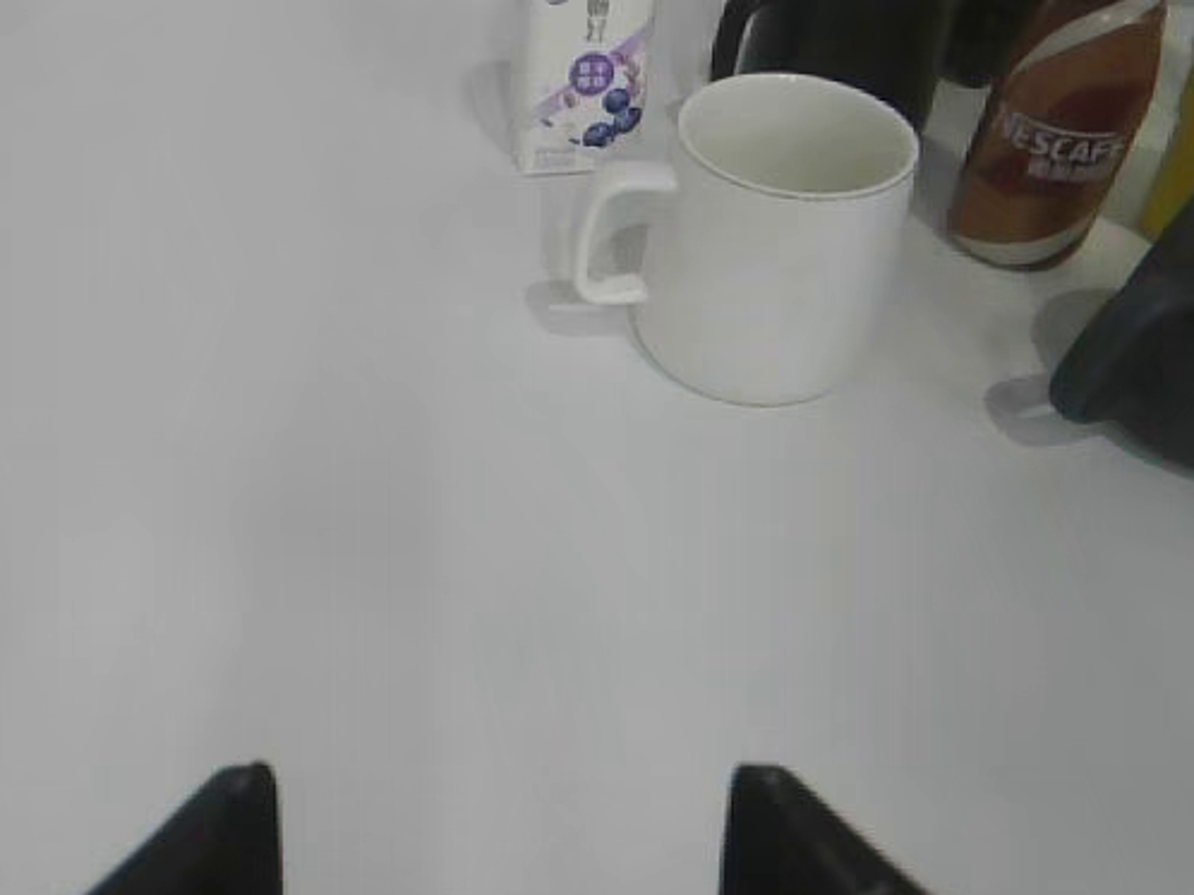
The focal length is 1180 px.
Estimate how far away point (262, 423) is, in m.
0.423
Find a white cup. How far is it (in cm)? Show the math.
Location: (794, 308)
Opposite edges: (690, 384), (793, 74)
Apparent span = sqrt((793 - 690)**2 + (384 - 74)**2) = 327 px
Actual span ~ 11.6 cm
Distance from the camera = focal length * actual span / apparent span = 1180 * 11.6 / 327 = 41.9 cm
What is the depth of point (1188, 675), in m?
0.359
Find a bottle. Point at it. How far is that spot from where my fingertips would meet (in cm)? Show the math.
Where the fingertips would meet: at (494, 844), depth ~ 12.0 cm
Bottle: at (1065, 111), depth ~ 44.8 cm
Forward = object depth - fingertip depth = 44.8 - 12.0 = 32.8 cm
Right of the fingertips ~ 22.1 cm
Down from the fingertips ~ -19.0 cm
Distance = sqrt(forward**2 + right**2 + down**2) = sqrt(32.8**2 + 22.1**2 + (-19.0)**2) = 43.9 cm
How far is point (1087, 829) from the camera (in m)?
0.324
